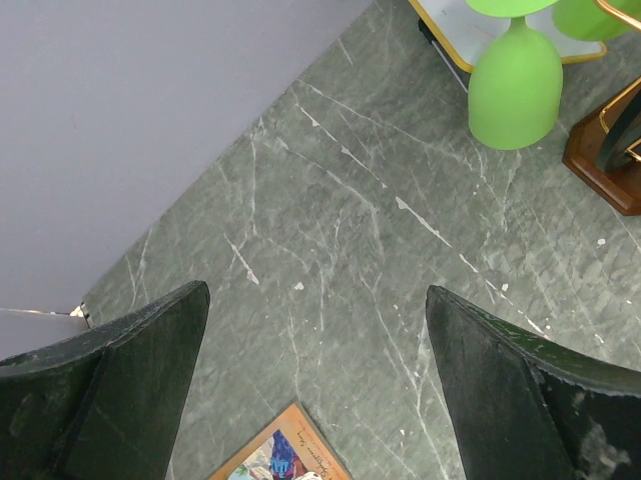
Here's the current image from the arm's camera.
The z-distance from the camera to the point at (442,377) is 12.8 cm.
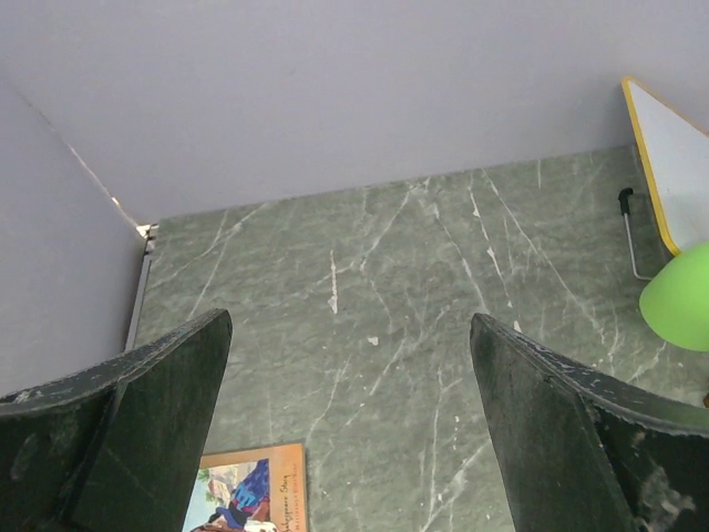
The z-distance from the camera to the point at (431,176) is 69.4 cm.
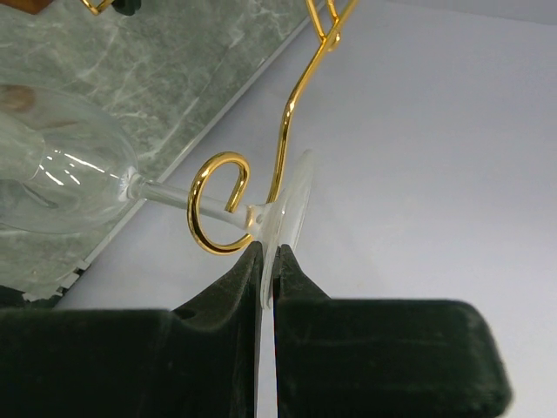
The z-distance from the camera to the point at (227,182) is 47.7 cm.
